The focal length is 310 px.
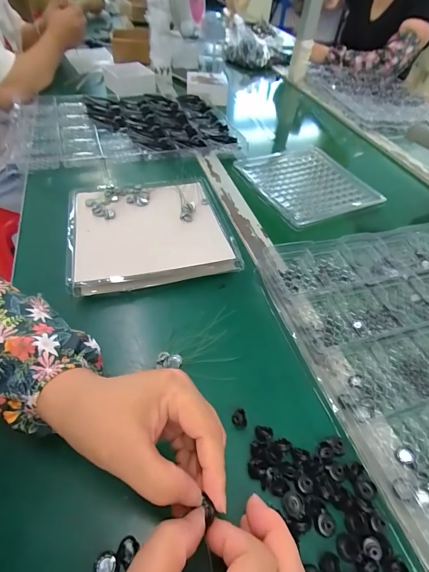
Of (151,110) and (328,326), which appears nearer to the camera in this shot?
(328,326)

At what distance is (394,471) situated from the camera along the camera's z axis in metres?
0.256

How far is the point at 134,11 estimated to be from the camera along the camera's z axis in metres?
1.664

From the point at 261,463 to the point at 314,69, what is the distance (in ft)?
4.403

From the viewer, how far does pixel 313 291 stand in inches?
14.60

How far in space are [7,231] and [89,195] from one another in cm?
82.9

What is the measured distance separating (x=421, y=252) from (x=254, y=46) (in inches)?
47.92

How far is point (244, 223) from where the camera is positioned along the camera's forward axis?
48.8 cm

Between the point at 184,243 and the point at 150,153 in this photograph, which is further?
the point at 150,153

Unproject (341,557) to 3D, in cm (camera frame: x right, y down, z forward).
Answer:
(9.2, 19.6, 22.4)

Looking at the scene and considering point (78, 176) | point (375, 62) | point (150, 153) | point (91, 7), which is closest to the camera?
point (78, 176)

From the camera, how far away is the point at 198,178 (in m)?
0.516

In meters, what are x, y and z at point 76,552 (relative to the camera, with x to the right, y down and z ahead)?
(-0.101, 0.194, 0.226)

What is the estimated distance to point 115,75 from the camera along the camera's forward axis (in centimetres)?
83.5

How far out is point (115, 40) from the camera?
1.068 m

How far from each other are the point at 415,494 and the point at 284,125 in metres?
1.228

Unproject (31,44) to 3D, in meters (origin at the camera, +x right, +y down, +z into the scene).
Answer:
(-0.594, -0.784, 1.007)

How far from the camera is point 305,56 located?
3.711ft

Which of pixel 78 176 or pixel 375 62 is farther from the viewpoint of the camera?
pixel 375 62

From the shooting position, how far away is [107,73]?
86.1 cm

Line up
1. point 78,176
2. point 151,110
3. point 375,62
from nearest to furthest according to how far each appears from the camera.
point 78,176, point 151,110, point 375,62

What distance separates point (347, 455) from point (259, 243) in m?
0.286

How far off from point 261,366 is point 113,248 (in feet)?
0.856
